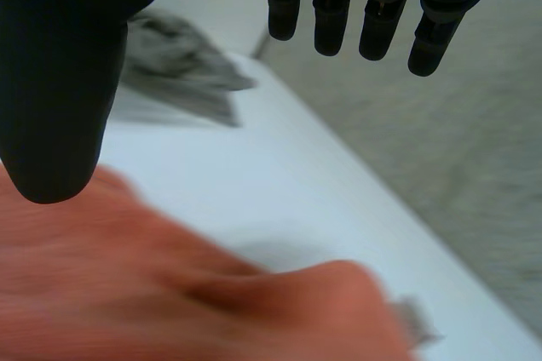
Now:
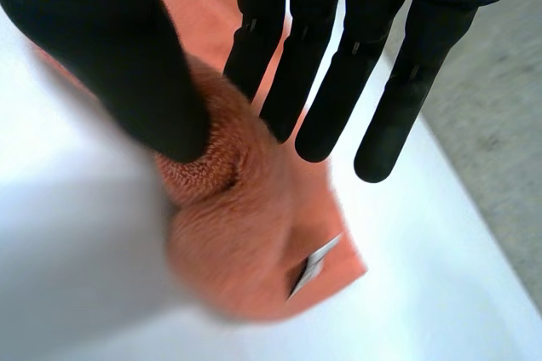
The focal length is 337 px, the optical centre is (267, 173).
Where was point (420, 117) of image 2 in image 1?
[447, 252]
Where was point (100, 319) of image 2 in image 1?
out of view
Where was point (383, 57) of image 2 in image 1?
[391, 195]
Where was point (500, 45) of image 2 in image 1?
[504, 176]
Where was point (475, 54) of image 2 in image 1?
[481, 185]
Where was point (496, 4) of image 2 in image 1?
[486, 139]
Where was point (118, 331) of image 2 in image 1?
out of view
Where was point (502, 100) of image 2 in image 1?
[527, 229]
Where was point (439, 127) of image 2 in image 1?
[469, 259]
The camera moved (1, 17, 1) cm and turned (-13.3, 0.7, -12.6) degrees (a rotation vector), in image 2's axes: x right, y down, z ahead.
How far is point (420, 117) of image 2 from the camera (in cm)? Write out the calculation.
Same point in image 1: (447, 252)
Lens distortion: small
Without the rotation = (447, 252) rotated by (13.3, -0.7, 12.6) degrees = (423, 208)
Disparity in y = 208 - 117 = 91 px
Pixels from centre = 208 - 173 = 35 px
Depth = (focal length × move down - pixels from centre × move ahead) / disparity = (337 × 17 - 35 × 1) / 91 = (5729 - 35) / 91 = 5694 / 91 = 62.6 cm
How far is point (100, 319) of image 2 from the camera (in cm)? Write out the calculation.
Same point in image 1: out of view, so can't triangulate
Depth ≈ 13.9 cm
